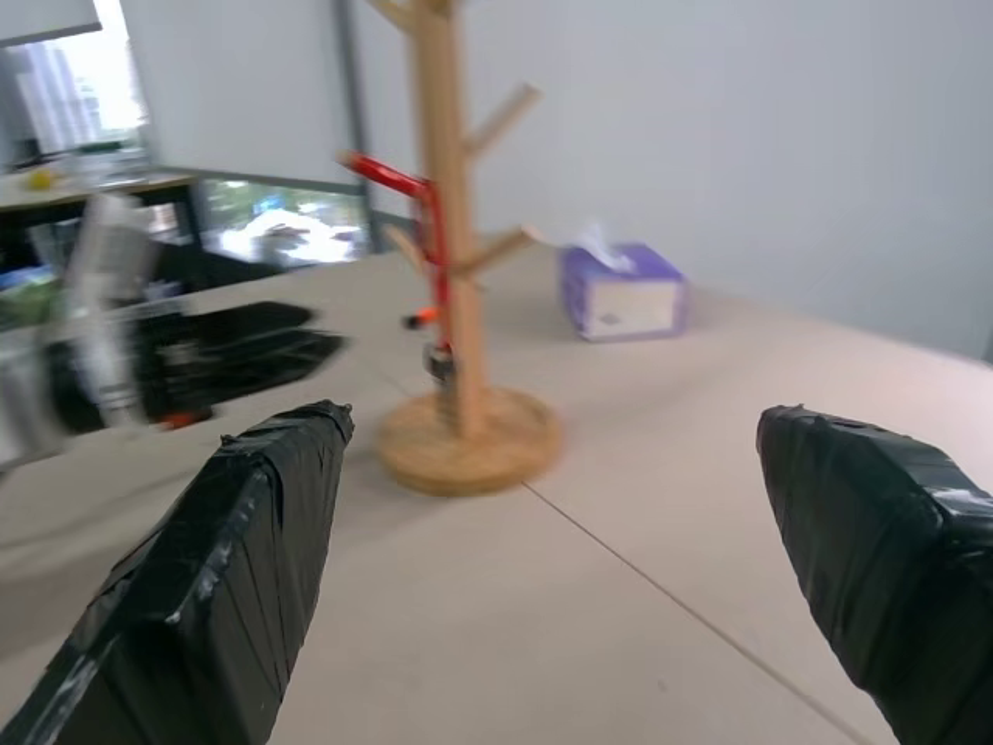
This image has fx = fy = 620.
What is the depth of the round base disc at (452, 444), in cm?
42.2
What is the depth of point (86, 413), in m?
0.28
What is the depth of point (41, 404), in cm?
27.3
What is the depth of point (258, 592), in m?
0.07
